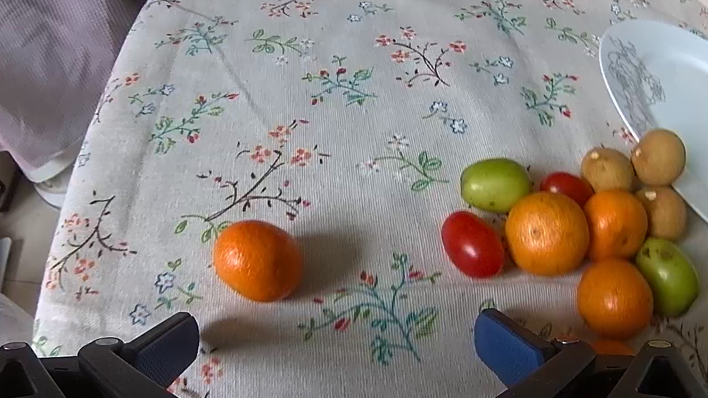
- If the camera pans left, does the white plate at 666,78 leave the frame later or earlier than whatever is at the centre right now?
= earlier
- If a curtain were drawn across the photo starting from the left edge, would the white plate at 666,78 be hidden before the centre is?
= no
